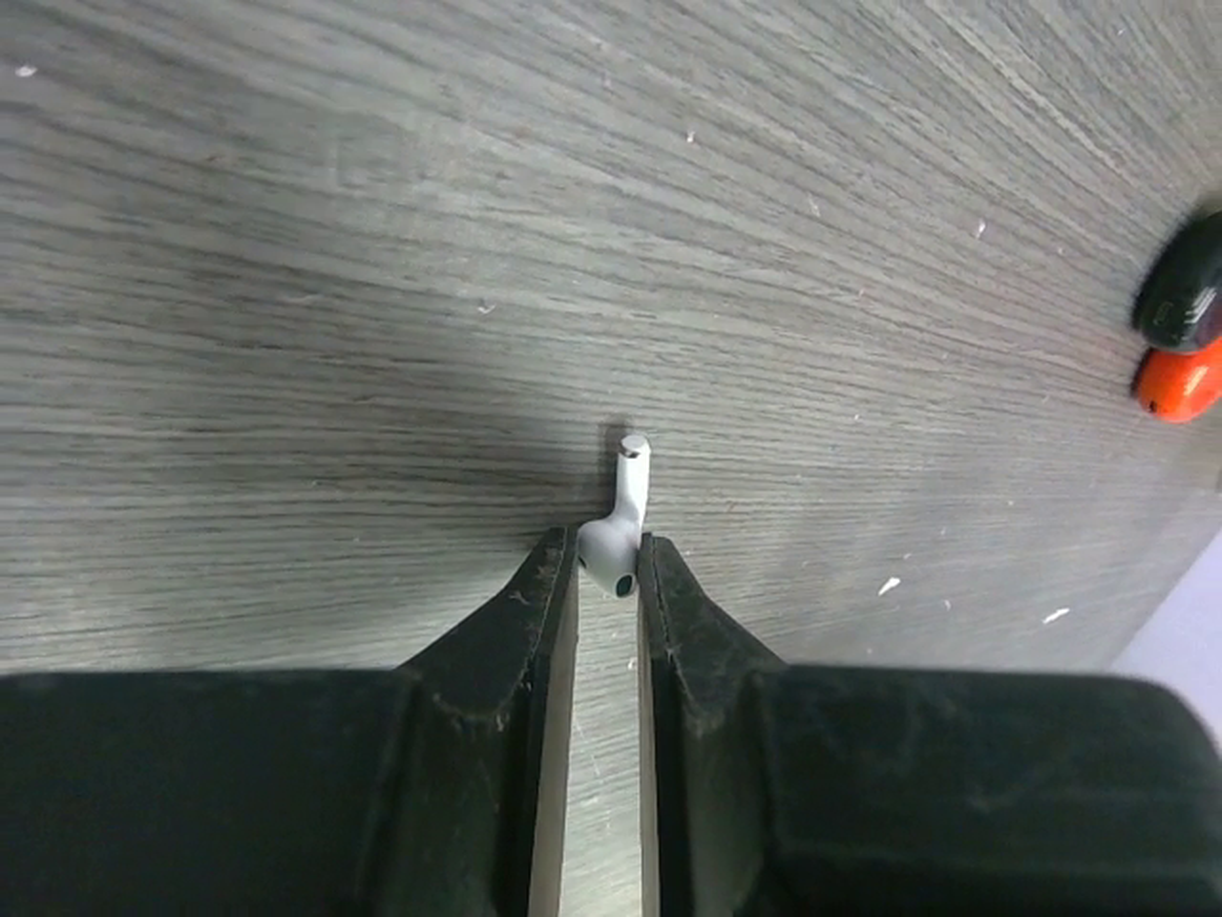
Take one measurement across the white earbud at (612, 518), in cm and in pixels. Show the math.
True span ≈ 3.1 cm
Opposite edges: (603, 587), (624, 438)
Span in pixels = √((624 - 603)² + (587 - 438)²) = 150 px
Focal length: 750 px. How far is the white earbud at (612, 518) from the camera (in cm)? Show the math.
Depth = focal length × true span / span in pixels = 750 × 3.1 / 150 = 15.5 cm
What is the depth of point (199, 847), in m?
0.030
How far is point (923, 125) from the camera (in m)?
0.146
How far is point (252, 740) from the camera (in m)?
0.033
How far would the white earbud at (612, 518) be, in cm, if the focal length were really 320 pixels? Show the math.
Depth = focal length × true span / span in pixels = 320 × 3.1 / 150 = 6.6 cm
